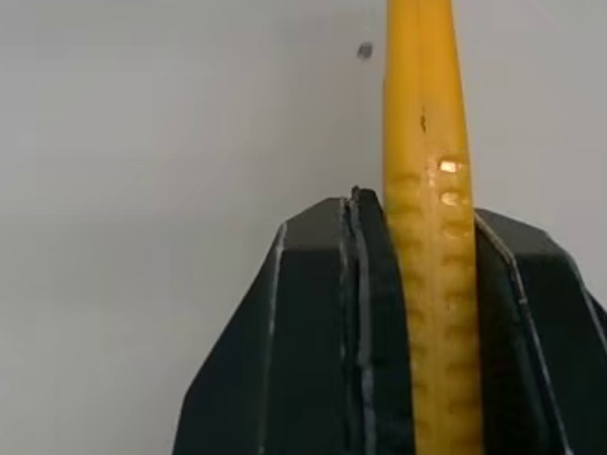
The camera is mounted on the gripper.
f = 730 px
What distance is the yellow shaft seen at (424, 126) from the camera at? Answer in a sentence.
Measured from the camera, the yellow shaft seen at (424, 126) is 8.8 cm away.
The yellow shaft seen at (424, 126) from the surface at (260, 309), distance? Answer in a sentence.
The segment joining the yellow shaft seen at (424, 126) and the surface at (260, 309) has a length of 3.4 cm.
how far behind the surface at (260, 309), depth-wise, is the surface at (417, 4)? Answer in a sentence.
Along the optical axis, the surface at (417, 4) is offset behind the surface at (260, 309) by 3.0 cm.
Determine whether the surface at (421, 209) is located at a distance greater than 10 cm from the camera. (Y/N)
N
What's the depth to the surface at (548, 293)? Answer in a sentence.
The camera's distance to the surface at (548, 293) comes out to 6.6 cm.
